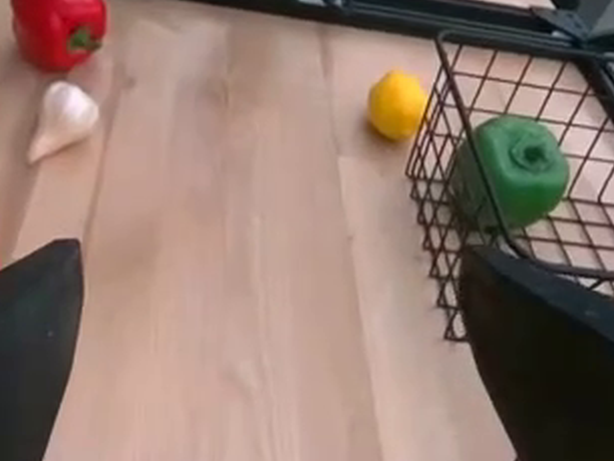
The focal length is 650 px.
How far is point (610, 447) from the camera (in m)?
0.071
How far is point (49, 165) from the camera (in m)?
0.488
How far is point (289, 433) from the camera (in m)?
0.369
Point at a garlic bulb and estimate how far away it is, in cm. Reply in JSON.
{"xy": [71, 111], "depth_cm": 48.2}
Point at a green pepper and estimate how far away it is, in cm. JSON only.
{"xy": [512, 143], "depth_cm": 47.7}
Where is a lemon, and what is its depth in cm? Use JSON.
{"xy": [400, 97], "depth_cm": 55.4}
